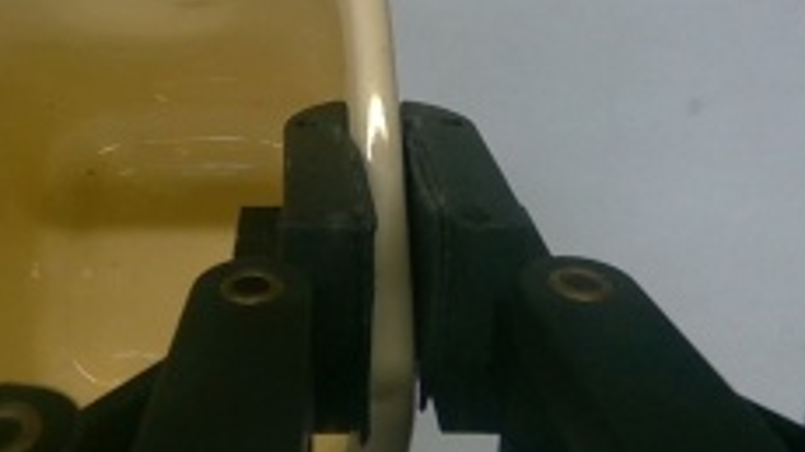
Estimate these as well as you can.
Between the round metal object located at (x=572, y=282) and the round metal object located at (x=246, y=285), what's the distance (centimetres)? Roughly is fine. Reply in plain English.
The round metal object located at (x=572, y=282) and the round metal object located at (x=246, y=285) are 4 cm apart.

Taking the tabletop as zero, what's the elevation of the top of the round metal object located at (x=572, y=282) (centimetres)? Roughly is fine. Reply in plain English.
The top of the round metal object located at (x=572, y=282) is 13 cm above the tabletop.

